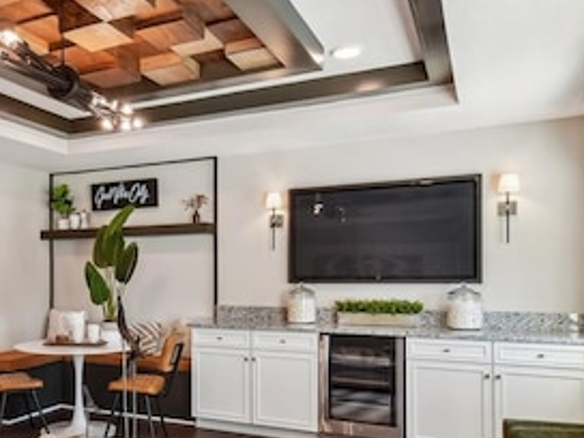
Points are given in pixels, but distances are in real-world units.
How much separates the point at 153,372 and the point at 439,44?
322 centimetres

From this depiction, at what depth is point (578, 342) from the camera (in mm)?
4316

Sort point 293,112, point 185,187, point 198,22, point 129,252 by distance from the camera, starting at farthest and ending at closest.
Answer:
point 185,187, point 293,112, point 129,252, point 198,22

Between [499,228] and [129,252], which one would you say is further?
[499,228]

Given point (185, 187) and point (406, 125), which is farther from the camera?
point (185, 187)

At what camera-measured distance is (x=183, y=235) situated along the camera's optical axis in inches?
226

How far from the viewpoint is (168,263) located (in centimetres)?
578

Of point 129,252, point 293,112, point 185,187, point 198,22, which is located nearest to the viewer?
point 198,22

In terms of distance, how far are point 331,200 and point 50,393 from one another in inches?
122

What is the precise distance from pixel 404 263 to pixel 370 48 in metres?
1.91

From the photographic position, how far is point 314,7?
323 centimetres

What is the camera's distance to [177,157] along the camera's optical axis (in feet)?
18.8

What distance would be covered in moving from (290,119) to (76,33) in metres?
1.90

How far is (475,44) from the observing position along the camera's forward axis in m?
3.37

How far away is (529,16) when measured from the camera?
3.07 metres

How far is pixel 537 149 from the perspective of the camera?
197 inches

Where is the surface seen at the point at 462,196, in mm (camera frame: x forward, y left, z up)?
(5087, -1224, 140)

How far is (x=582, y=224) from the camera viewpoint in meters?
4.88

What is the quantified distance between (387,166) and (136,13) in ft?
8.88

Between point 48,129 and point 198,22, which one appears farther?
point 48,129

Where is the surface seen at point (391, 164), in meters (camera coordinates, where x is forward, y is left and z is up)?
(5.29, -0.73, 0.42)

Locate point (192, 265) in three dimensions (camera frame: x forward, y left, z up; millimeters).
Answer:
(5726, 993, -449)

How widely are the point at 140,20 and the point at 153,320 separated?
322 centimetres
